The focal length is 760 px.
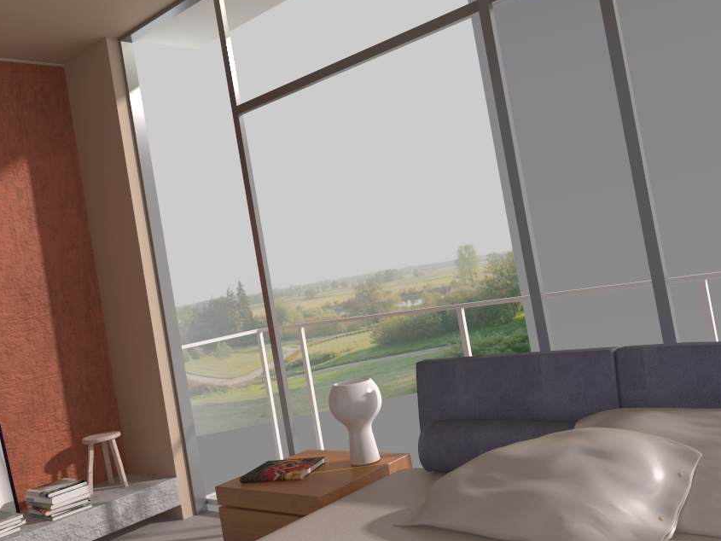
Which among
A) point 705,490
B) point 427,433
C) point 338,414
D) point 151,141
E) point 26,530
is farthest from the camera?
point 151,141

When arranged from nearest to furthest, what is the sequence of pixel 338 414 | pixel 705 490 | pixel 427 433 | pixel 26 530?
pixel 705 490 < pixel 427 433 < pixel 338 414 < pixel 26 530

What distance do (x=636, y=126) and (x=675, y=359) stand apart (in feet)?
3.08

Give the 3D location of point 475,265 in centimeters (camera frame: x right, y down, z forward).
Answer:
(346, -15, 2277)

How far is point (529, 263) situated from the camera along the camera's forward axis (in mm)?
3161

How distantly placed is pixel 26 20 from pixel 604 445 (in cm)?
402

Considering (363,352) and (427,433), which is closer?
(427,433)

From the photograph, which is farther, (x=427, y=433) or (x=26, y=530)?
(x=26, y=530)

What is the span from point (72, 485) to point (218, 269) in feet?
57.0

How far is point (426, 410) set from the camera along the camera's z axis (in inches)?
119

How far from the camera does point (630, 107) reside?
9.36 ft

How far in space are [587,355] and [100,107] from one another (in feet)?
12.3

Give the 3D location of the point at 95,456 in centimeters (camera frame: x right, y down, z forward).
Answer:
(-177, 124, 508)

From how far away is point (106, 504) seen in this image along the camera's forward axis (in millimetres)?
4484

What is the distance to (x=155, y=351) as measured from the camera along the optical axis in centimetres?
487

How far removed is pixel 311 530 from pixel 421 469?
64 centimetres

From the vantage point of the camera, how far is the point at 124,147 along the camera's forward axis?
16.0 feet

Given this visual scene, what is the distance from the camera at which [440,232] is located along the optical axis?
74.3 ft

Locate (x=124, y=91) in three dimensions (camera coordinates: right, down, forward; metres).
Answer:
(-1.56, -1.18, 4.93)

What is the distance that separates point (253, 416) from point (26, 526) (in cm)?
1761

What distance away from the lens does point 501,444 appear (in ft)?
8.50

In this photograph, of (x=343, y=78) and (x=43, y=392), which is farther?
(x=343, y=78)

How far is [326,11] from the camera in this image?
2234 centimetres
